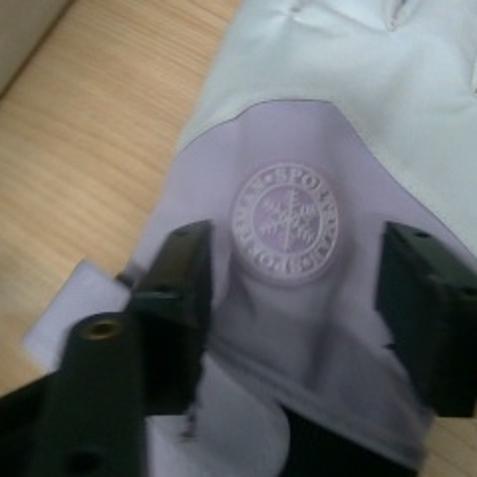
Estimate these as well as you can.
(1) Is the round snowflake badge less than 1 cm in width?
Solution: No
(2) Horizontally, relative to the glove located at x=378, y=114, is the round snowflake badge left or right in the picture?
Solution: Left
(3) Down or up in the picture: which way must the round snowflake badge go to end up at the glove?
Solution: Up
